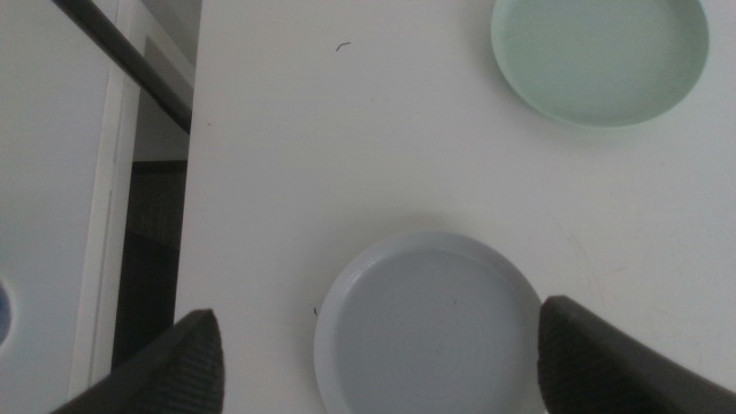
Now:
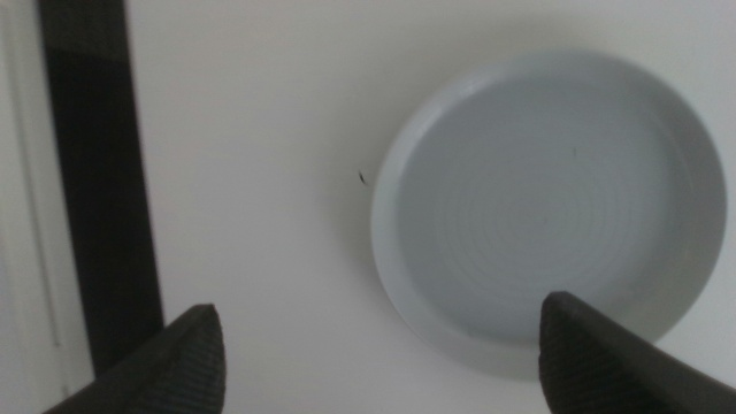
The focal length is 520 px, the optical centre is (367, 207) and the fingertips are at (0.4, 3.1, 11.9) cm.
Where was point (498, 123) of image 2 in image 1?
[403, 277]
